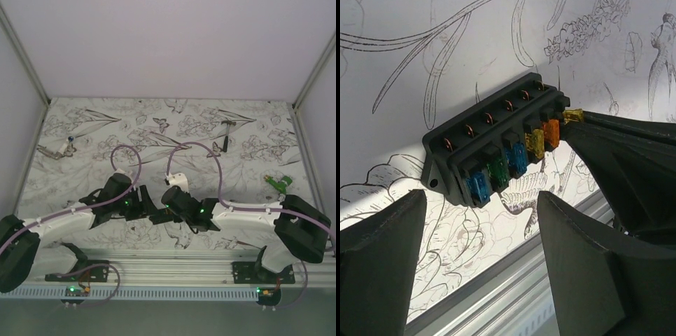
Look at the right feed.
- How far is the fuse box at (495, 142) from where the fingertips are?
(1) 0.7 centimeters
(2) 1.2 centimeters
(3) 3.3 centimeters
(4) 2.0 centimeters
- 3
